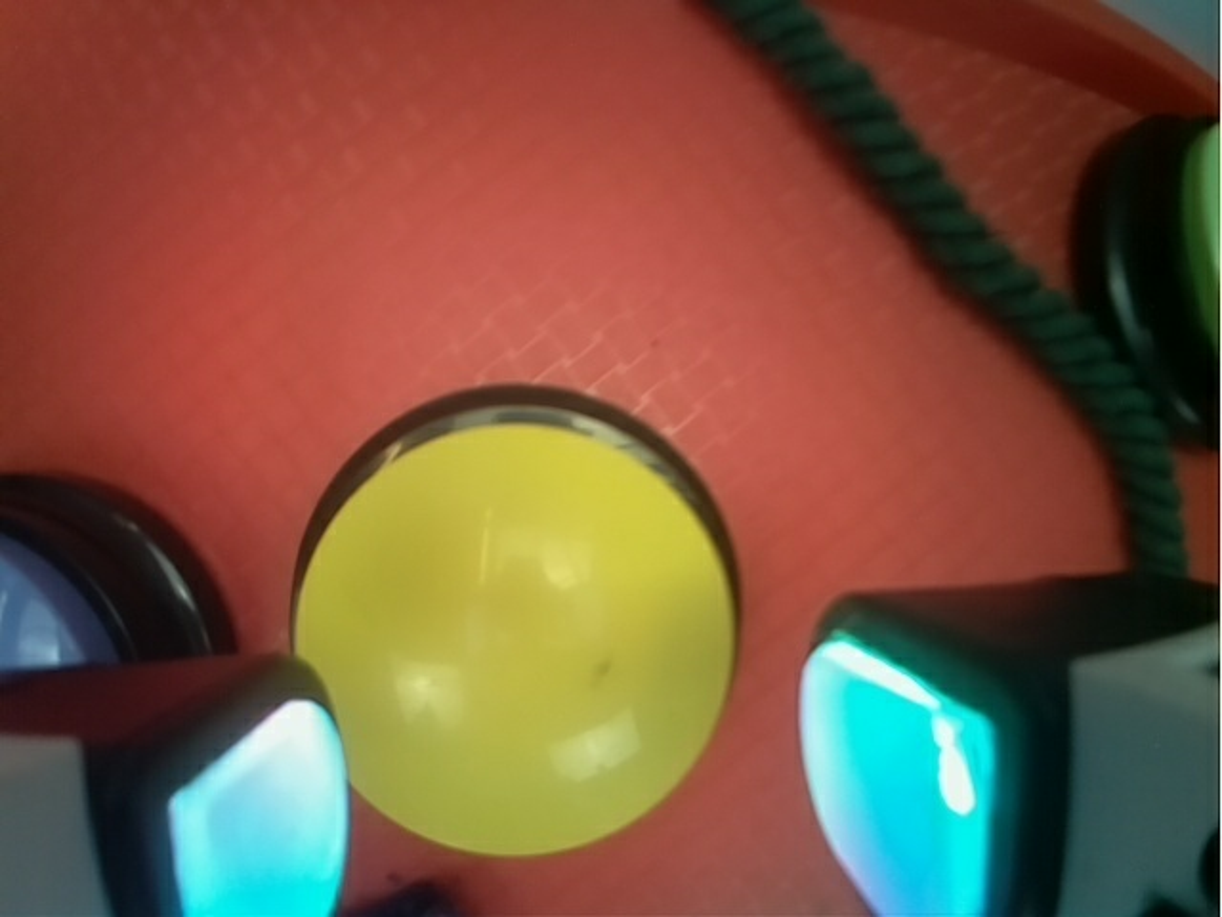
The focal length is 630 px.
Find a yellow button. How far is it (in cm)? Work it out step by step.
Position in the image: (516, 600)
Edge pixels: (441, 437), (607, 834)
Size in pixels = sqrt((607 - 441)^2 + (834 - 437)^2) = 430 px
Real size: about 6.9 cm
Depth = focal length * real size / size in pixels = 630 * 6.9 / 430 = 10.1 cm
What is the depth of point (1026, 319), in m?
0.13
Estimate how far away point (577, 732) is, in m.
0.10
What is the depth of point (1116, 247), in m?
0.13
